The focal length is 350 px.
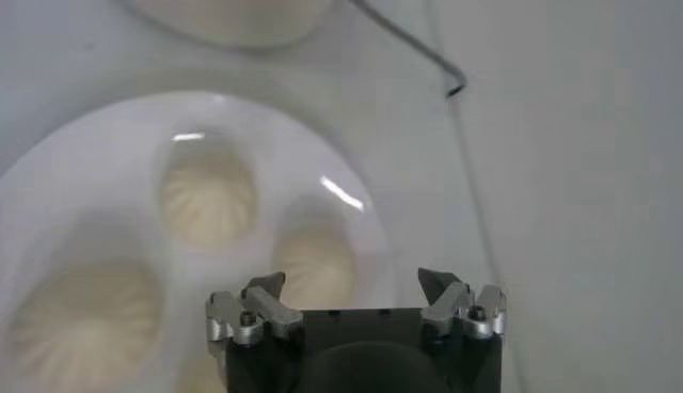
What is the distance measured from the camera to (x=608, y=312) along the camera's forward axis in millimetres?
380

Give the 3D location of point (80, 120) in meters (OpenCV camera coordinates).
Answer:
(-0.195, -0.061, 0.257)

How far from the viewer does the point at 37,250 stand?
0.779 feet

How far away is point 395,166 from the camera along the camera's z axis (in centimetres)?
43.3

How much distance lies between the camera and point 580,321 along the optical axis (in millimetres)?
405

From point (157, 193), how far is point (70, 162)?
0.061 m

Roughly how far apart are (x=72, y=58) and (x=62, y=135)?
0.087 metres

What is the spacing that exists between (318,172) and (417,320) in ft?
0.741

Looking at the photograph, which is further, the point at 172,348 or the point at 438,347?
the point at 172,348

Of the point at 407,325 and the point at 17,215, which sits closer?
the point at 407,325

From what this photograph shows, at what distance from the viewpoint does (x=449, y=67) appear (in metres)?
0.540

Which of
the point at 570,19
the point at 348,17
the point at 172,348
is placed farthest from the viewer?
the point at 348,17

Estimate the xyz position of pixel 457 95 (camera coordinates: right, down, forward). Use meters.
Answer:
(0.171, -0.161, 0.528)

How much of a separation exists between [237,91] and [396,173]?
20.3cm

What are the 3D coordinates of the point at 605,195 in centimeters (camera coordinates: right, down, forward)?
(28.6, -0.8, 38.0)

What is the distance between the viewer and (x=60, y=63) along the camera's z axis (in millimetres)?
285

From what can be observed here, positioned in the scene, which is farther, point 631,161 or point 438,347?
point 631,161

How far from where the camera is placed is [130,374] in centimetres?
24.8

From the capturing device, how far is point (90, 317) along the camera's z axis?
0.719ft

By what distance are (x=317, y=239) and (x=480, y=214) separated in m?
0.250

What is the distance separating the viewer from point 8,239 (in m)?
0.226

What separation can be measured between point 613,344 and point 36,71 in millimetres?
604

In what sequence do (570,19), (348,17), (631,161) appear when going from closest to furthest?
(631,161) → (570,19) → (348,17)
